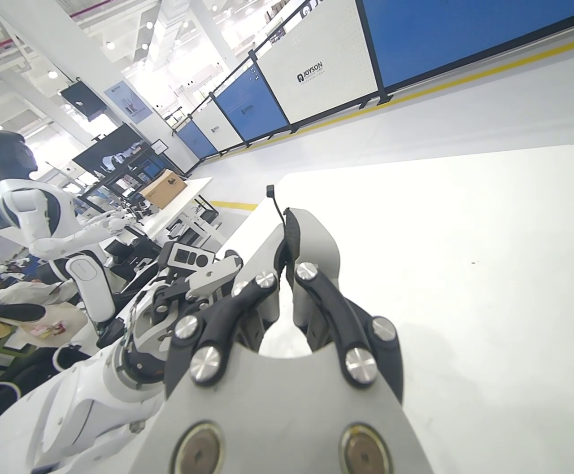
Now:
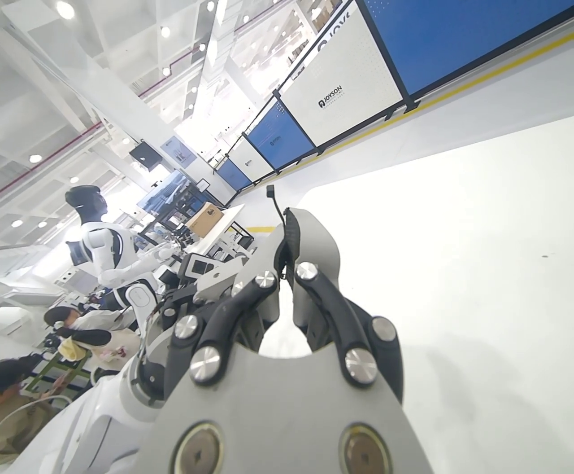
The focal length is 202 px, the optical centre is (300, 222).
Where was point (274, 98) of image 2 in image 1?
[250, 61]
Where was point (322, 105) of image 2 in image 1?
[300, 79]
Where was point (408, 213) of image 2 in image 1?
[377, 214]
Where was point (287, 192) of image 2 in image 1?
[257, 168]
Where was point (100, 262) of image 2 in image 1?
[31, 229]
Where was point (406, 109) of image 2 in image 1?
[379, 100]
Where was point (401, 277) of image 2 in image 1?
[366, 270]
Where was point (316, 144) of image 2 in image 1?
[290, 121]
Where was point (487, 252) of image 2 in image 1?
[432, 255]
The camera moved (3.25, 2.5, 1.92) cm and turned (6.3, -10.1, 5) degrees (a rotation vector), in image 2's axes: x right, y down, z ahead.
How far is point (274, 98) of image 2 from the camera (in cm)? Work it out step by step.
Match in image 1: (250, 61)
Lens distortion: small
With the camera's turn undone = (250, 61) rotated by (-6.3, 10.1, -5) degrees = (277, 102)
Shift in y = 102 − 98 = 4 px, too small to triangulate
Depth by eye ≈ 284.2 cm
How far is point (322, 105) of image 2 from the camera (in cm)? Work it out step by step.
Match in image 1: (300, 79)
Lens distortion: small
With the camera's turn undone = (300, 79) rotated by (-6.3, 10.1, -5) degrees = (324, 108)
Shift in y = 108 − 105 = 3 px, too small to triangulate
Depth by eye ≈ 256.7 cm
